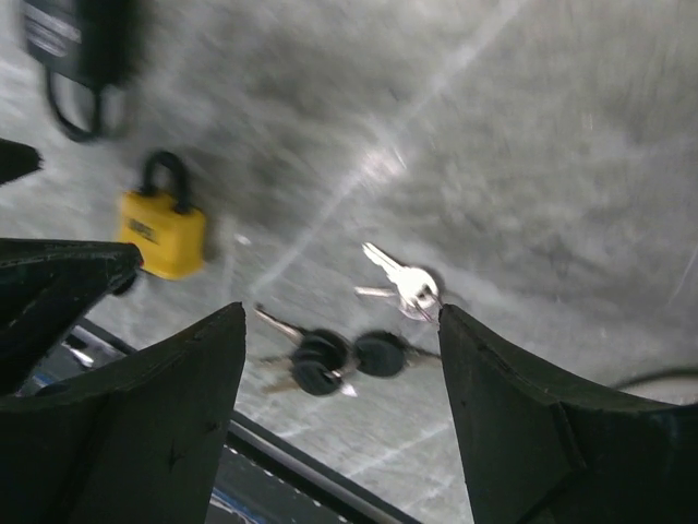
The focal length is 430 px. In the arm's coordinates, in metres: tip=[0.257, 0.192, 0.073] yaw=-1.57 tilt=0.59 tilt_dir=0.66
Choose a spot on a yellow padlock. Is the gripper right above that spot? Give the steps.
Yellow padlock: pixel (160, 223)
Where the gripper would land: (398, 247)
Error right in the picture: about -0.119 m
Error up in the picture: about 0.006 m
Picture right, in the arm's axes = (cos(yaw), sin(yaw)) = (cos(-1.57), sin(-1.57)) = (0.001, -1.000)
Picture up, in the arm's axes = (-sin(yaw), cos(yaw)) = (1.000, 0.001)
Move = error right * picture right + error up * picture up = -0.119 * (0.001, -1.000) + 0.006 * (1.000, 0.001) = (0.006, 0.119) m
Target = tip + move = (0.257, 0.192) + (0.006, 0.119) = (0.263, 0.311) m
Distance to move = sqrt(0.006^2 + 0.119^2) = 0.119 m
Lined up (within 0.02 m)? 0.119 >= 0.02, so no
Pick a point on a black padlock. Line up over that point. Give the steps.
Black padlock: pixel (76, 38)
Where the gripper would land: (398, 247)
Error right in the picture: about -0.148 m
Error up in the picture: about 0.092 m
Picture right, in the arm's axes = (cos(yaw), sin(yaw)) = (cos(-1.57), sin(-1.57)) = (0.001, -1.000)
Picture up, in the arm's axes = (-sin(yaw), cos(yaw)) = (1.000, 0.001)
Move = error right * picture right + error up * picture up = -0.148 * (0.001, -1.000) + 0.092 * (1.000, 0.001) = (0.092, 0.148) m
Target = tip + move = (0.257, 0.192) + (0.092, 0.148) = (0.349, 0.340) m
Distance to move = sqrt(0.092^2 + 0.148^2) = 0.174 m
Lined up before moving (within 0.02 m)? 0.174 >= 0.02, so no
